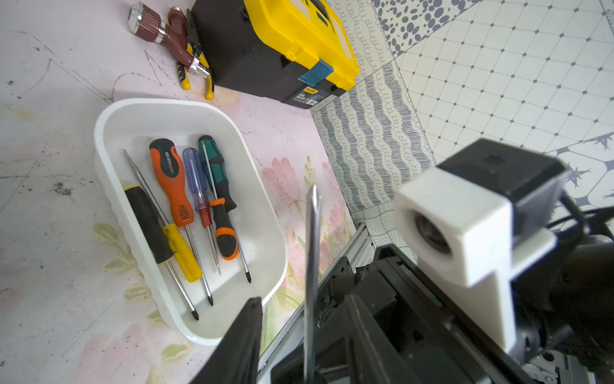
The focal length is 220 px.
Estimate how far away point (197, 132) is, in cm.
31.5
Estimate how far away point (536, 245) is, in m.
0.075
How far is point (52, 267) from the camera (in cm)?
18.3
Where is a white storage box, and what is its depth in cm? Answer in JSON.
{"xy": [133, 122], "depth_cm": 23.5}
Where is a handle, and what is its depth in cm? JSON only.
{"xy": [208, 146], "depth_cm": 30.7}
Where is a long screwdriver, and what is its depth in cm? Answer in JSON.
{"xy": [167, 164], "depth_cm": 25.2}
